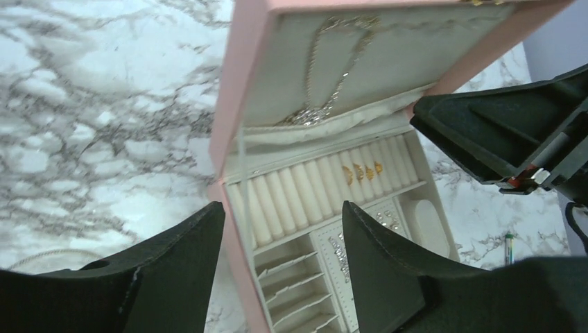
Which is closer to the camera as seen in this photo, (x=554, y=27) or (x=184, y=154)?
(x=184, y=154)

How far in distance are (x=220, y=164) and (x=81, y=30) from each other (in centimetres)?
21.5

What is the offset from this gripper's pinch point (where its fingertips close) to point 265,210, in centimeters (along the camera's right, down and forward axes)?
(-2.0, 1.7, 11.6)

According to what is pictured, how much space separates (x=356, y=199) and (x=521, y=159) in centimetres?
14.9

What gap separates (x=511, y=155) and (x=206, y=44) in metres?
0.316

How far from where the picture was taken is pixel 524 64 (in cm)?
61.8

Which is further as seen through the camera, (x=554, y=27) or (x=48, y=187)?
(x=554, y=27)

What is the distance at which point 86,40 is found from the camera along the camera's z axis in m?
0.293

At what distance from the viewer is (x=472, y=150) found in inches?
8.18

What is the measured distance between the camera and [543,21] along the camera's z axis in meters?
0.213

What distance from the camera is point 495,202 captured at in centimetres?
50.4

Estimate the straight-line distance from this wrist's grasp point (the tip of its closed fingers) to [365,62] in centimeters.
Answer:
11.8

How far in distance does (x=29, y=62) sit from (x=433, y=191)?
42.5 cm

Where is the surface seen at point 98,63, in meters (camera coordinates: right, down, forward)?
(-0.197, -0.105, 0.294)

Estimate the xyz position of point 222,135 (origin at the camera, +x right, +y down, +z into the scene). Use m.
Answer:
(-0.050, -0.023, 0.201)

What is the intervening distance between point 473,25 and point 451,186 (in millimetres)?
308

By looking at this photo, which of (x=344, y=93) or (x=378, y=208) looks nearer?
(x=344, y=93)

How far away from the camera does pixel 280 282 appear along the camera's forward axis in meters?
0.259

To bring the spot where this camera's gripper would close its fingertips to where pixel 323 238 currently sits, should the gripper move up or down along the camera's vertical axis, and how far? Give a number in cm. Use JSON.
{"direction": "down", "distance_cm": 4.5}

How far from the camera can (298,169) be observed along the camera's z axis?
0.941ft

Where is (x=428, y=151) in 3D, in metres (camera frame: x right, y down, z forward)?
(0.202, -0.028, 0.460)

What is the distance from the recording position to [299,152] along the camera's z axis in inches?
11.10

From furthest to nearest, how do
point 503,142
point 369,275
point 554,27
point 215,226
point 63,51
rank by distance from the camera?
point 554,27 > point 63,51 > point 503,142 > point 215,226 > point 369,275

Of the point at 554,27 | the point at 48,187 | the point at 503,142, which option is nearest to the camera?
the point at 503,142

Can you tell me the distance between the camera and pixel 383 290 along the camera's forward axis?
3.05 inches

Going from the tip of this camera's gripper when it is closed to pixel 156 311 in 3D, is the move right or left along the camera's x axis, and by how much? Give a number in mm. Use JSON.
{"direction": "left", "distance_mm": 27}

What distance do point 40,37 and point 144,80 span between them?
0.093 metres
